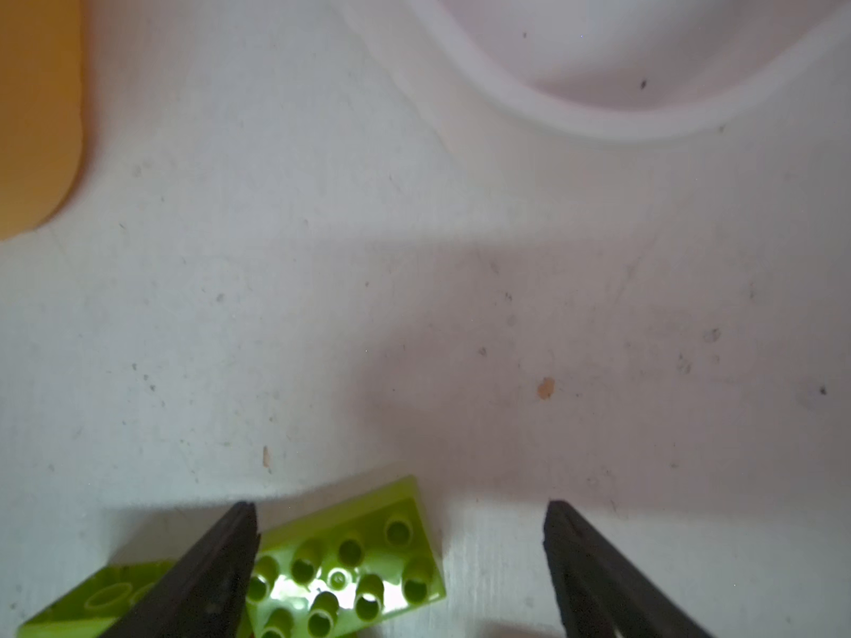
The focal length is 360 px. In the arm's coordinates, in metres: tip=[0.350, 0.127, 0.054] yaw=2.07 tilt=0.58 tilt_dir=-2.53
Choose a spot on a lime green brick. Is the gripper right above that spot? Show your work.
Lime green brick: at (347, 565)
Where the gripper would land: (400, 475)
Gap right in the image ≈ -0.016 m
Gap up in the image ≈ -0.021 m
Image right, in the arm's axes = (cos(yaw), sin(yaw)) = (cos(2.07), sin(2.07)) = (-0.479, 0.878)
Image up, in the arm's axes = (-sin(yaw), cos(yaw)) = (-0.878, -0.479)
Move = gap right × image right + gap up × image up = -0.016 × (-0.479, 0.878) + (-0.021) × (-0.878, -0.479) = (0.026, -0.004) m
New position = tip + move = (0.350, 0.127) + (0.026, -0.004) = (0.376, 0.123) m
Length of the move = √(0.026² + (-0.004)²) = 0.026 m
Lined up (within 0.02 m)? 0.026 ≥ 0.02, so no
